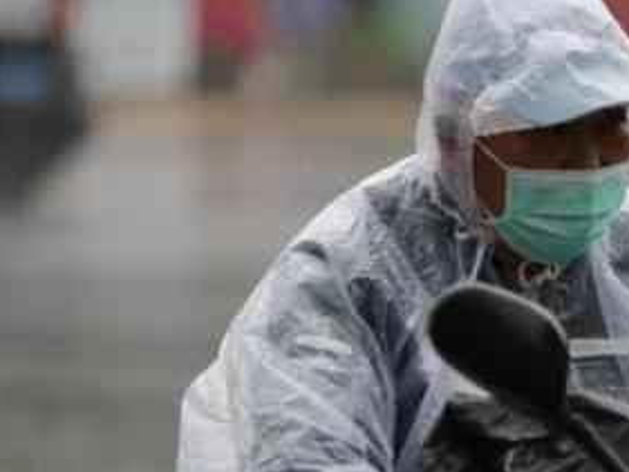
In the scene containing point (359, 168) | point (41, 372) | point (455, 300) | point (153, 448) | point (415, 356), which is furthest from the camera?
point (359, 168)

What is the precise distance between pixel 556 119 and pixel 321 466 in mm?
499

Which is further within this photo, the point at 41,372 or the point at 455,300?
the point at 41,372

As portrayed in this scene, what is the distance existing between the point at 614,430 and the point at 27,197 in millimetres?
35326

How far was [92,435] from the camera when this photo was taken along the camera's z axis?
2113cm

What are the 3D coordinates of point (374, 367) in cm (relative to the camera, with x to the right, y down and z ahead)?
(6, 14, 719)

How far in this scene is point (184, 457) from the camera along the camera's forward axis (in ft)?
24.5

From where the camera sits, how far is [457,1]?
7.47m

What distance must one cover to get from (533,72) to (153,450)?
13538mm

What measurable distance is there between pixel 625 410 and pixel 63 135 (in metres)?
35.4

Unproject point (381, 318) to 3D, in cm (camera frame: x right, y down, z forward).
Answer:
(7, 9, 730)

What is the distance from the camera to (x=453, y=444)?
6.86 meters

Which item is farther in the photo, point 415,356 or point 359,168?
point 359,168

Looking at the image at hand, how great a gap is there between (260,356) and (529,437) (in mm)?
527

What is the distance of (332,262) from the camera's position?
7.31 meters

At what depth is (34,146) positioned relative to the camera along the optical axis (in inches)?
1647

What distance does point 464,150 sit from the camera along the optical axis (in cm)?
736

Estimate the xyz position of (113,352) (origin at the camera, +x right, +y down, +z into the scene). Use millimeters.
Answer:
(-766, 443, 25697)

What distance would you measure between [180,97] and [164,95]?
514mm

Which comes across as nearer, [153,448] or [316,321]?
[316,321]

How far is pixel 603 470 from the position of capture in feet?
21.3

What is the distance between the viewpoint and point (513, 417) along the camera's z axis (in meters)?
6.79

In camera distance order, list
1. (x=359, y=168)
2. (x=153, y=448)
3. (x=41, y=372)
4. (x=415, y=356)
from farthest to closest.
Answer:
(x=359, y=168), (x=41, y=372), (x=153, y=448), (x=415, y=356)
